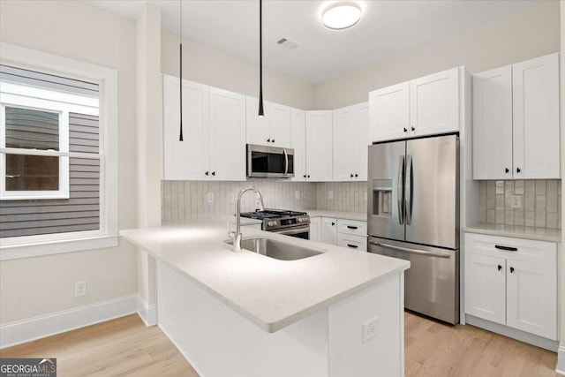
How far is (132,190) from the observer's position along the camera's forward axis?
2.87 m

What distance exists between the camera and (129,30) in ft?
9.27

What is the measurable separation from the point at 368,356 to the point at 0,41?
3.32 meters

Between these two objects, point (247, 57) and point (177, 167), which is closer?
point (177, 167)

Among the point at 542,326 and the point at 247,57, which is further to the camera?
the point at 247,57

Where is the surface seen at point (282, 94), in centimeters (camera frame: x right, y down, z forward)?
(-1, -140, 427)

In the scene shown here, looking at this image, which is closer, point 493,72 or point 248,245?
point 248,245

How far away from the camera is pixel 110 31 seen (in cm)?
272

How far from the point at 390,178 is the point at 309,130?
1521mm

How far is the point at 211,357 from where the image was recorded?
1834 millimetres

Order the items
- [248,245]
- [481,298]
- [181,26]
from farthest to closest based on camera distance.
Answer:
[181,26] → [481,298] → [248,245]

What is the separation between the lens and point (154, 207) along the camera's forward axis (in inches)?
105

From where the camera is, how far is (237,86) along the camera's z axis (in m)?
3.75

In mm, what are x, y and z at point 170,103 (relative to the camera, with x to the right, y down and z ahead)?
(-1092, -829, 2789)

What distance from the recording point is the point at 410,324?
266 cm

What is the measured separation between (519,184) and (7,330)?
4.66 m

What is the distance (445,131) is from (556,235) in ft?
3.92

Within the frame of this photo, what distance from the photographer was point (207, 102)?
3076mm

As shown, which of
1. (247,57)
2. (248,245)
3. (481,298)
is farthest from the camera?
(247,57)

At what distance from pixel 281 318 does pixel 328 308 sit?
0.94ft

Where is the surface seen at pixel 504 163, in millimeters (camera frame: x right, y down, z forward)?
(2031, -226, 2609)

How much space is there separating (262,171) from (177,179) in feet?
3.46

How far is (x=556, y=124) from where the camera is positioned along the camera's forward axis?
234 cm
